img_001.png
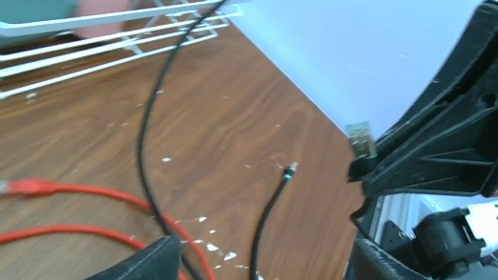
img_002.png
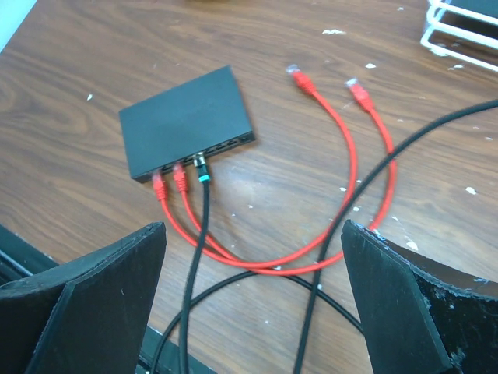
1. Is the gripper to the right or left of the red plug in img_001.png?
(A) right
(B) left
(A)
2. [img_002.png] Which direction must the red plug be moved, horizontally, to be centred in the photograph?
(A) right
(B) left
(B)
